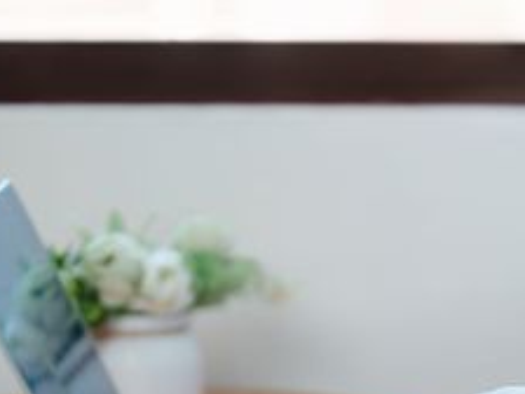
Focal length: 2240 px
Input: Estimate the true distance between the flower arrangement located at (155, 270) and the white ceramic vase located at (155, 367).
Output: 0.07 m.
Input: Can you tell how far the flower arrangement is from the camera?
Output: 1.51 m.
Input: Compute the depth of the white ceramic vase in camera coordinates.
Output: 1.53 m.
